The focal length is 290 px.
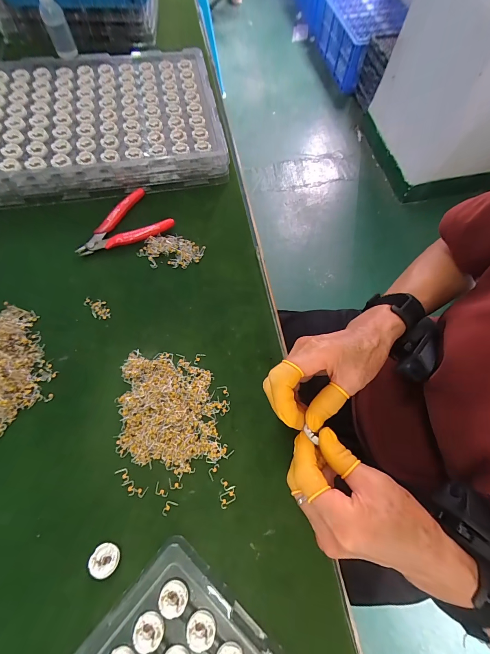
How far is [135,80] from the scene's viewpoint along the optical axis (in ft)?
1.500

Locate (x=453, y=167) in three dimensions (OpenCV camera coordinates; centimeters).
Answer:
(87.1, -66.3, 119.1)

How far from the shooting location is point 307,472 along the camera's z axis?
218mm

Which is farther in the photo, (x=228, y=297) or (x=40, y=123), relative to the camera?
(x=40, y=123)

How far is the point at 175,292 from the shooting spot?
356 millimetres

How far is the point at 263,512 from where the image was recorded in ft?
0.890

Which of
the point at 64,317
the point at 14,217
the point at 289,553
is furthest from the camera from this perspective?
the point at 14,217

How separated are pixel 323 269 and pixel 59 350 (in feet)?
3.556

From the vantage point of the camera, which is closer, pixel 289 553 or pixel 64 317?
pixel 289 553

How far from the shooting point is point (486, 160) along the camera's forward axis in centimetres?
118.1

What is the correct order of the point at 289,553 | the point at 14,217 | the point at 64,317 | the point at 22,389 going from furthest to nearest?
the point at 14,217
the point at 64,317
the point at 22,389
the point at 289,553

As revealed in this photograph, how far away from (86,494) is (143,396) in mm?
102

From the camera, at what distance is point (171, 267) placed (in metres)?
0.369

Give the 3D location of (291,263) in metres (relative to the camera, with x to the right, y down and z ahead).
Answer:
(0.200, -0.274, 1.227)

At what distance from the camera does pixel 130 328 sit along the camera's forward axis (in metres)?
0.337

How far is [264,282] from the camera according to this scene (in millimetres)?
365

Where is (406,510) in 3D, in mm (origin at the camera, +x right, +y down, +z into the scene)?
(118, 134, 209)

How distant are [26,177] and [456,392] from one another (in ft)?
1.805

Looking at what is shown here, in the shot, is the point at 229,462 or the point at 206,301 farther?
the point at 206,301

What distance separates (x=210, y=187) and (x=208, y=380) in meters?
0.285

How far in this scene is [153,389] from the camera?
0.292 m

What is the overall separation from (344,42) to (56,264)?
6.870 ft

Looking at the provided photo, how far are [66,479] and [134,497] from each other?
0.068 meters
